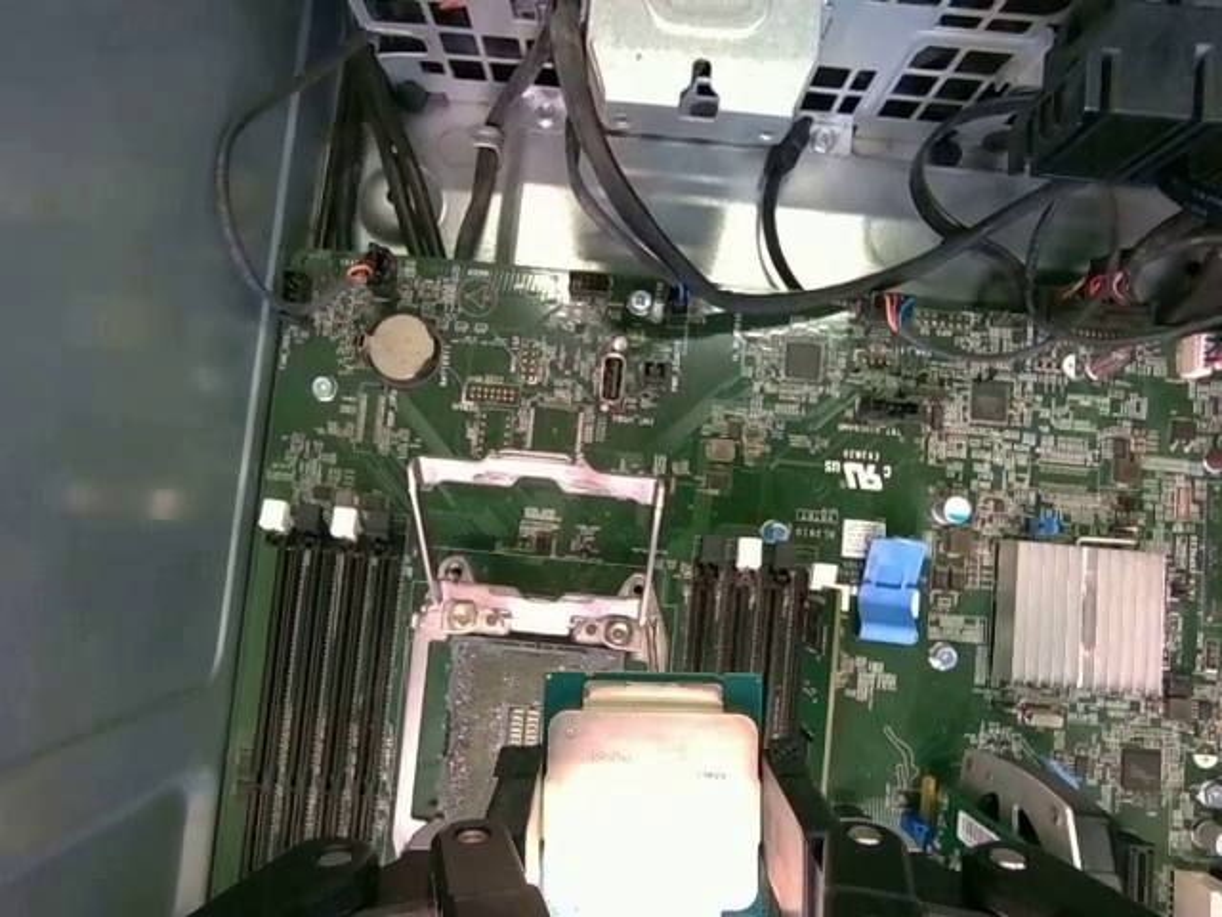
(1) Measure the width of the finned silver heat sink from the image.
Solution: 2 inches
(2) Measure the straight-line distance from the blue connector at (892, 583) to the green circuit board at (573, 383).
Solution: 4 inches
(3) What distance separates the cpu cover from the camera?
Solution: 9 inches
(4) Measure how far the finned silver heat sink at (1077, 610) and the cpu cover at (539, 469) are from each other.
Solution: 6 inches
